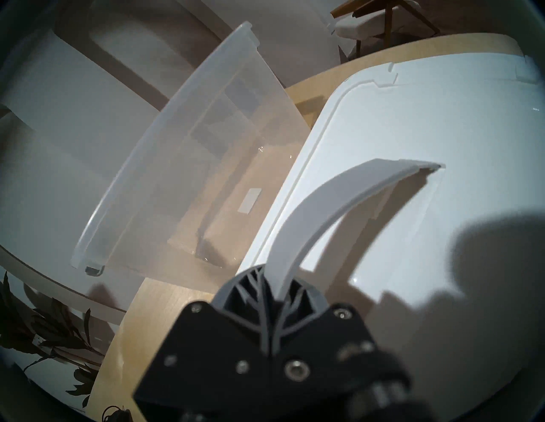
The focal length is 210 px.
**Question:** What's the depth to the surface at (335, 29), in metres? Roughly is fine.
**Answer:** About 1.74m.

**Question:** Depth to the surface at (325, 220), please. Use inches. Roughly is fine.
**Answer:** 3in.

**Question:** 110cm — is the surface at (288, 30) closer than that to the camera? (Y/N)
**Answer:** N

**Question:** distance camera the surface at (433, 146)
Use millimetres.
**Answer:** Roughly 122mm from the viewpoint.

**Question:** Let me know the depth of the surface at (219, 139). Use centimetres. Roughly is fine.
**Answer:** I'd say 19cm.

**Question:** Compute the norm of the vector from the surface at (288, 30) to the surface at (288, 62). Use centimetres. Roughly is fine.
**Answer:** About 29cm.

